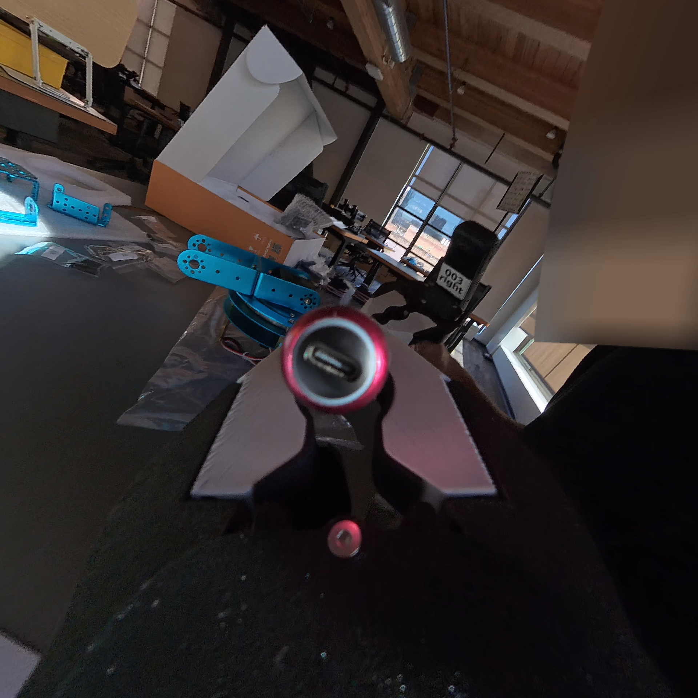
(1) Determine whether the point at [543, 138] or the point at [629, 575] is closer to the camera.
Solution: The point at [629, 575], it seems.
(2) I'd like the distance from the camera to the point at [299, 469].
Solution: I'd estimate 0.07 m.
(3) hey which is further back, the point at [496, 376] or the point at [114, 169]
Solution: The point at [496, 376] lies farther out.
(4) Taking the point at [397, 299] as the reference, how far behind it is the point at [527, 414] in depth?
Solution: Just about 2.61 m.
